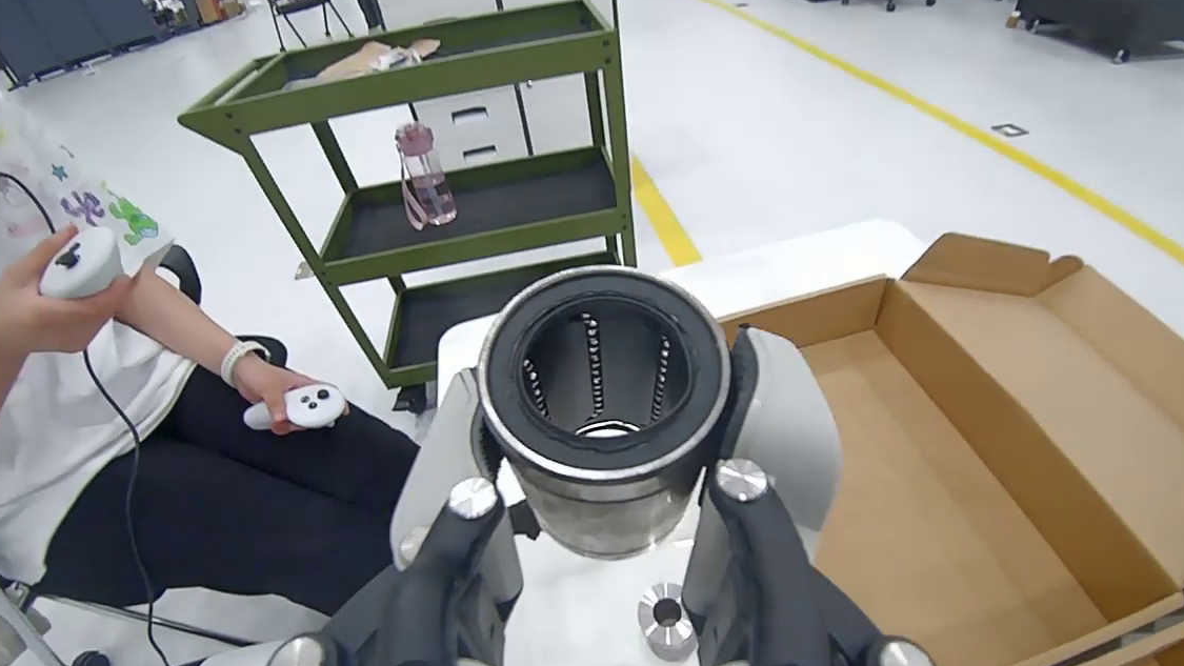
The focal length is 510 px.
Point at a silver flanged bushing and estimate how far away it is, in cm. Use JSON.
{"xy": [663, 620], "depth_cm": 31.5}
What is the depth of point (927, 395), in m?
0.447
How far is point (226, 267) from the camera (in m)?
1.942
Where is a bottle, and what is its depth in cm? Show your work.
Pixel: (428, 203)
Opposite edges: (409, 124), (434, 225)
Size in the image = sqrt((434 - 409)**2 + (225 - 124)**2) = 104 px
Real size ~ 21.5 cm
Depth = focal length * real size / size in the image = 510 * 21.5 / 104 = 105.4 cm
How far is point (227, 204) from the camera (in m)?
2.319
